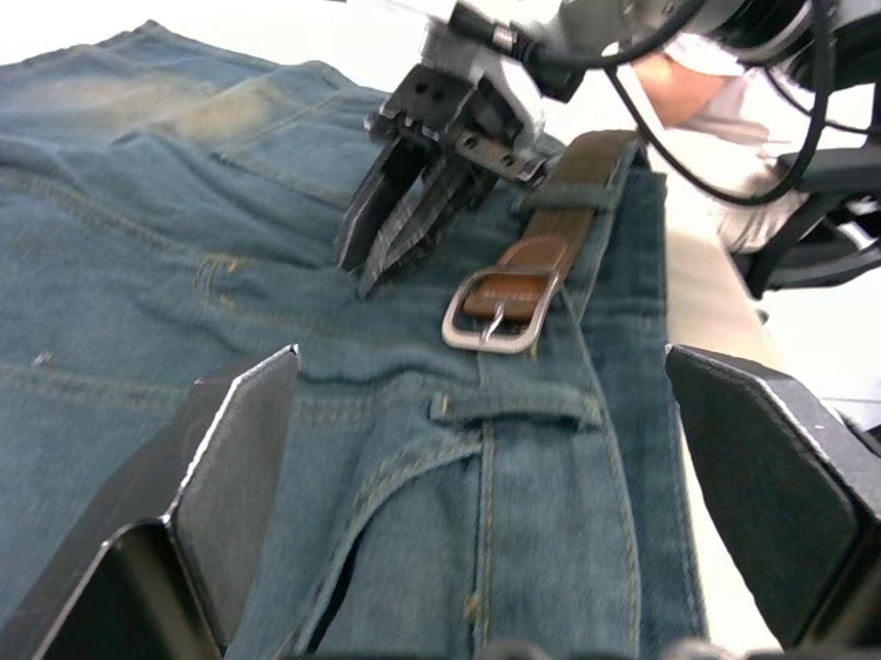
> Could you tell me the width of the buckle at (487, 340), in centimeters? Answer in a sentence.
Side to side, the width of the buckle at (487, 340) is about 4.3 centimeters.
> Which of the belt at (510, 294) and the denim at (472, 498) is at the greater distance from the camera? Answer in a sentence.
From the camera's viewpoint, the farther of the belt at (510, 294) and the denim at (472, 498) is the belt.
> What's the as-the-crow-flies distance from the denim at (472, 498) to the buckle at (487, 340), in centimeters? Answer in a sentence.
The 3D distance between the denim at (472, 498) and the buckle at (487, 340) comes to 7.4 centimeters.
